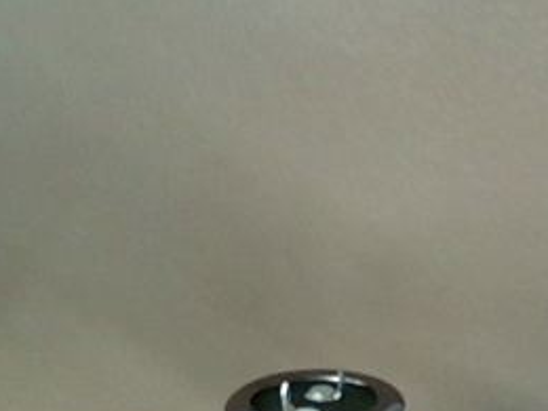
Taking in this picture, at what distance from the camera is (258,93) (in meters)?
0.218

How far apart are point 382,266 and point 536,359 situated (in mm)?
47

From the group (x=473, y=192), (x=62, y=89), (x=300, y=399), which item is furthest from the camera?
(x=62, y=89)

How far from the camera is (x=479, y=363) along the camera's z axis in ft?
0.694

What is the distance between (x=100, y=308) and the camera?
239mm

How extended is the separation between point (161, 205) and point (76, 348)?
5.0 cm

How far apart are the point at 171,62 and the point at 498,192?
0.093m

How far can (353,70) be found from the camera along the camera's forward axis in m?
0.210

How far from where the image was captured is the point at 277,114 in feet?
0.712

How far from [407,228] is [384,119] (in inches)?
1.15

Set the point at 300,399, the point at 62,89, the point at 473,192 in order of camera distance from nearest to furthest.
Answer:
the point at 300,399 → the point at 473,192 → the point at 62,89

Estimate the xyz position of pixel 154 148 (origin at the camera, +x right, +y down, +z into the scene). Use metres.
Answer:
(-0.032, -0.015, 0.228)

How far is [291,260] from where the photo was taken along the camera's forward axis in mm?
222

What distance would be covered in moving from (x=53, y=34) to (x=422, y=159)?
4.19 inches

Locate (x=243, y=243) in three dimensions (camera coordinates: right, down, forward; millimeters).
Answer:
(-8, 10, 225)

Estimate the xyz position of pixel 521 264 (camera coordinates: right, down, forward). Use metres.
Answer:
(0.064, 0.015, 0.205)

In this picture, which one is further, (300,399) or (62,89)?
(62,89)

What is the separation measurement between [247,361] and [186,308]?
0.88 inches

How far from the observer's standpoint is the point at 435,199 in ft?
0.685

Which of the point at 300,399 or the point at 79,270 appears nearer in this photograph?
the point at 300,399

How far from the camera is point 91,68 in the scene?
9.03 inches

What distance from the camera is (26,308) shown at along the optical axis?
0.246 m
